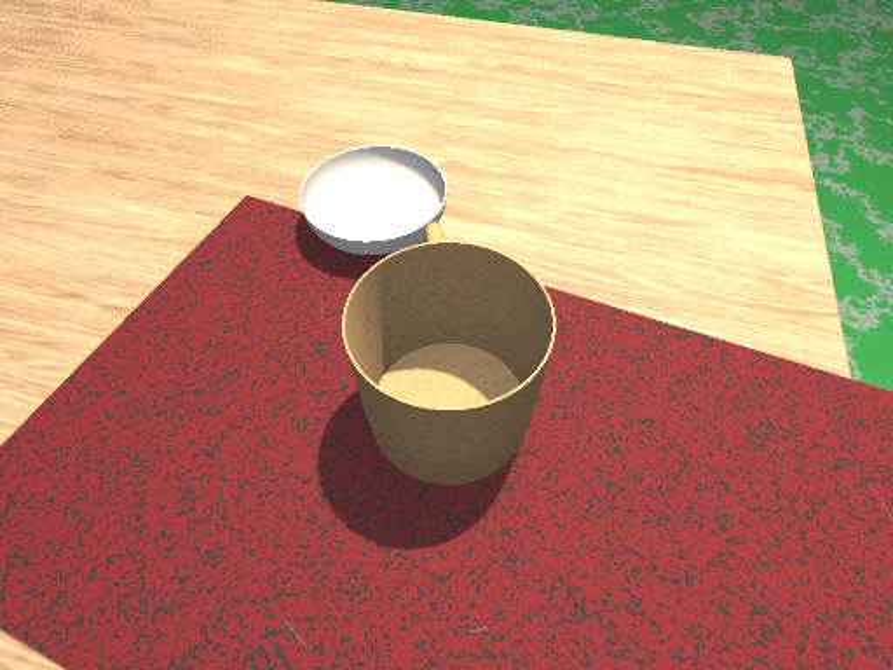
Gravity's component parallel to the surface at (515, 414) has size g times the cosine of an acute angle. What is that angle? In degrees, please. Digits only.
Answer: 1
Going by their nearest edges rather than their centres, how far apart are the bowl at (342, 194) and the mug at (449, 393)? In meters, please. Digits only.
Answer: 0.030
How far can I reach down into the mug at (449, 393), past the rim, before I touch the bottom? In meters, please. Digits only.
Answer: 0.083
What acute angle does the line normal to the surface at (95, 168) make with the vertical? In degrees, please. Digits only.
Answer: 0
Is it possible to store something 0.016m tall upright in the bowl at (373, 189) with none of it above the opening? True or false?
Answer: True.
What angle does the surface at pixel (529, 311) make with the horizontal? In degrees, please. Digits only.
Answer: 89
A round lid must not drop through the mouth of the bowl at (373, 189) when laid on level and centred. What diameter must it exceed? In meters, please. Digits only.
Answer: 0.100
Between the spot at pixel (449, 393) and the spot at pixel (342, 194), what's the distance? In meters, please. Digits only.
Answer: 0.189
